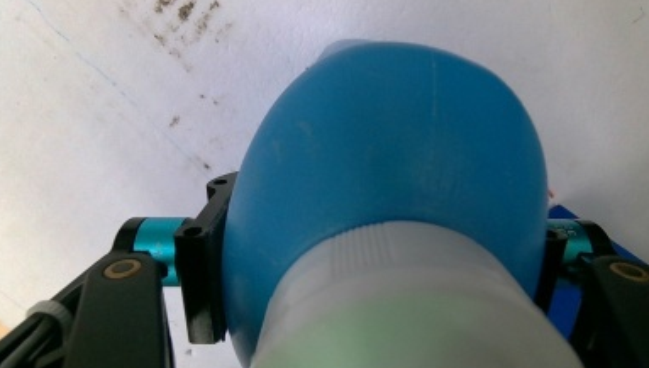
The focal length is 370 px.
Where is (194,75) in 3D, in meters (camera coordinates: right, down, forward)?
(-0.073, -0.061, 0.206)

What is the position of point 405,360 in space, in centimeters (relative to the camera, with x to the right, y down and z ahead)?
(1.1, 2.4, 5.0)

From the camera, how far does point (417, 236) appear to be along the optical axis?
2.79 inches

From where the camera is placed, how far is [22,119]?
0.21 meters

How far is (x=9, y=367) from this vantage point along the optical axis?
0.219 feet

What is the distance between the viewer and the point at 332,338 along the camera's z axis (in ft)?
0.17

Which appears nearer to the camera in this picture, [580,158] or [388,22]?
[388,22]

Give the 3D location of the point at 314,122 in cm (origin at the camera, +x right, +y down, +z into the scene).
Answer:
(-0.2, -1.4, 8.3)

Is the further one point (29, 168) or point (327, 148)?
point (29, 168)

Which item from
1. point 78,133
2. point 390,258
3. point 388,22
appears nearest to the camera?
point 390,258

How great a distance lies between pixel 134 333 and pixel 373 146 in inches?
2.30

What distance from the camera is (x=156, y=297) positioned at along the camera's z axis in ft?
0.24

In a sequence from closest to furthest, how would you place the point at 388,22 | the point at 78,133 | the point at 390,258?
the point at 390,258
the point at 388,22
the point at 78,133

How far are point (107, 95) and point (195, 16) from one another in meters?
0.07

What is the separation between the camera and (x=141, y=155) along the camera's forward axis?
221 millimetres

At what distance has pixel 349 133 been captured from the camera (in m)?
0.08

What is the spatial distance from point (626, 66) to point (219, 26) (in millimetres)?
222

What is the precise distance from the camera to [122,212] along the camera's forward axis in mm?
234

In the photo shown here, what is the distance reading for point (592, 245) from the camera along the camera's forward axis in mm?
101

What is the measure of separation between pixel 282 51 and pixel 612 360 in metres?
0.19

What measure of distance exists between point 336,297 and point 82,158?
0.23 m

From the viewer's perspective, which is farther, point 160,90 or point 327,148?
point 160,90

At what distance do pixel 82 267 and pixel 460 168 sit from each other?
265mm
